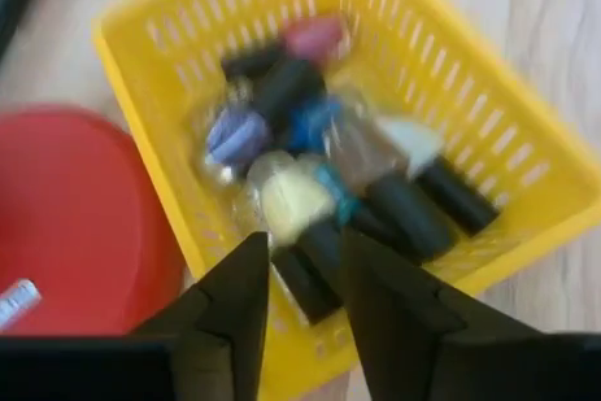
Find a dark-capped bottle. Give the pixel, then the depth in centimeters. Answer 'NOT_FOUND' if you can't see it. Answer: (309,275), 14.6 cm
